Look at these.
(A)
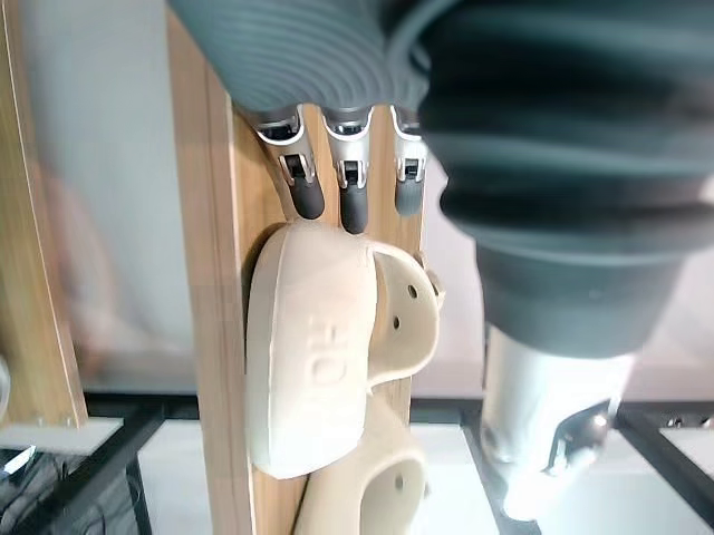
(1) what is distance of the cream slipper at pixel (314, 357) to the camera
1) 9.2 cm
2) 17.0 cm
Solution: 1
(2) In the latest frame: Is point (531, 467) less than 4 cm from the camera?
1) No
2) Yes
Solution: 1
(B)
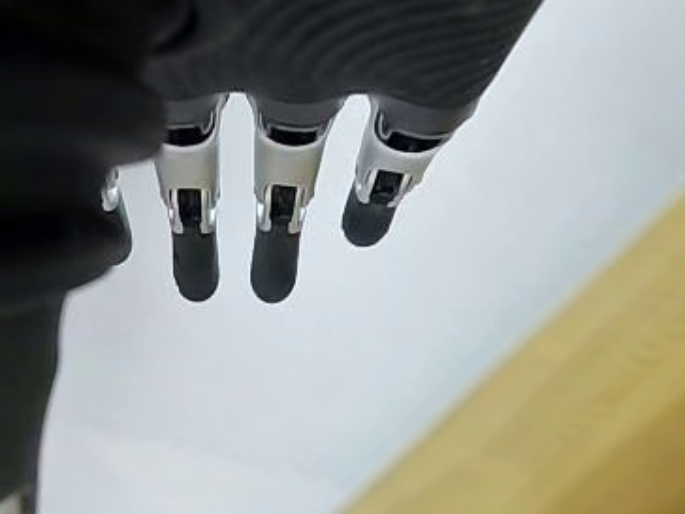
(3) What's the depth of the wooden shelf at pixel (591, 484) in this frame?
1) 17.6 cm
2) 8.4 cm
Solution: 1
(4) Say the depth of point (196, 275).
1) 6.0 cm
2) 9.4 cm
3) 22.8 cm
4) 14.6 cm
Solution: 4
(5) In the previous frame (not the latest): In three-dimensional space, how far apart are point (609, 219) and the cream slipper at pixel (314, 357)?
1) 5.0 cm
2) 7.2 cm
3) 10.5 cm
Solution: 2
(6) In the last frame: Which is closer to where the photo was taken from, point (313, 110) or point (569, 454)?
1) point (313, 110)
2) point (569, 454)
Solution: 1
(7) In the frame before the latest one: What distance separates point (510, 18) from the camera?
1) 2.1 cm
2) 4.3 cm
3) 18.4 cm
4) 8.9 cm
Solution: 2
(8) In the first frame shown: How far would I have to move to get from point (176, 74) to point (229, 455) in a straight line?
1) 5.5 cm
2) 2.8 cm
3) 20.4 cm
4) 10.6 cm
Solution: 4
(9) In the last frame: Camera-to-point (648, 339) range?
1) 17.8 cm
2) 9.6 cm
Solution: 1
